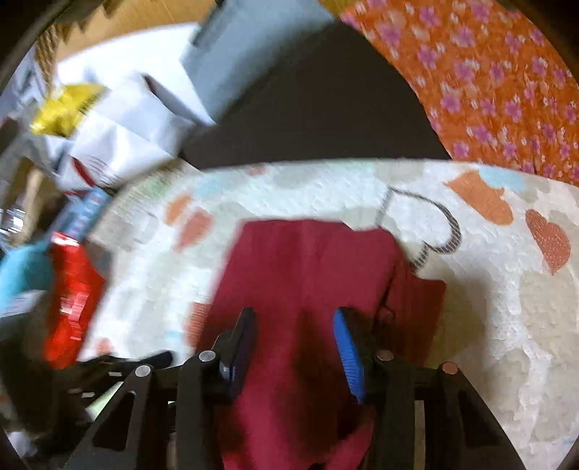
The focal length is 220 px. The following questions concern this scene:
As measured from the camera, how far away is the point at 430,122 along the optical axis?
0.799ft

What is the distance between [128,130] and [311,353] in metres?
0.679

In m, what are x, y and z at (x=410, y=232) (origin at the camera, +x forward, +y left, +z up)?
(0.226, -0.136, 0.027)

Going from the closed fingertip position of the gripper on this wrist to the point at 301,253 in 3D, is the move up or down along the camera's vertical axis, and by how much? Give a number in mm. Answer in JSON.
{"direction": "up", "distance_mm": 39}

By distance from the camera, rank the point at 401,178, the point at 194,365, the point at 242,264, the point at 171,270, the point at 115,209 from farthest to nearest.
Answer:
the point at 115,209, the point at 171,270, the point at 401,178, the point at 242,264, the point at 194,365

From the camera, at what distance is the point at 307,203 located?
31.0 centimetres

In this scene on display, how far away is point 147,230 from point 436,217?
0.558 meters

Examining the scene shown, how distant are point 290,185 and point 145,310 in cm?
32.2

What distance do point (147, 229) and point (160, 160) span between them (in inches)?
8.61

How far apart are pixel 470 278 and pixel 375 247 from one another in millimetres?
120

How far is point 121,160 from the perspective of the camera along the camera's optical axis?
1.485 ft

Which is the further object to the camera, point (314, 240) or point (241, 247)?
point (241, 247)

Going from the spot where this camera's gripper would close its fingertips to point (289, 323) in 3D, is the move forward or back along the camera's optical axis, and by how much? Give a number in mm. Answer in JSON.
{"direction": "forward", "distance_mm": 27}

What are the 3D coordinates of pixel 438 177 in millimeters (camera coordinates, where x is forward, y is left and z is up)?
(257, -215, 115)

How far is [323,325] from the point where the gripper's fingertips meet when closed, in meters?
0.028

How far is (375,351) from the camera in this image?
0.085 m

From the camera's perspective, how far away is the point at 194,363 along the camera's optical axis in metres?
0.072

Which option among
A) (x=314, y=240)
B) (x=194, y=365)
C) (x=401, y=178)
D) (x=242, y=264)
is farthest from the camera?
(x=401, y=178)

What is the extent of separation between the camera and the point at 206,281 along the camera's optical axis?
30.0cm

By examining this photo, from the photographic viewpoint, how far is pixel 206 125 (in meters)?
0.523

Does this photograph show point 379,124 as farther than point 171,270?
No

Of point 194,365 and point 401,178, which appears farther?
point 401,178

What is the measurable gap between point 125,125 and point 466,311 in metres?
0.785

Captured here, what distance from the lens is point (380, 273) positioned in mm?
144

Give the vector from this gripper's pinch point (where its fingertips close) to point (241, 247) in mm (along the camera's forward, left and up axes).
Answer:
(98, 52, 46)

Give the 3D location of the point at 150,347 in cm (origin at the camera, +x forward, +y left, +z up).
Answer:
(26.5, 20.8, -13.6)

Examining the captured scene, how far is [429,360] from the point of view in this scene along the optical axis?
14.8 cm
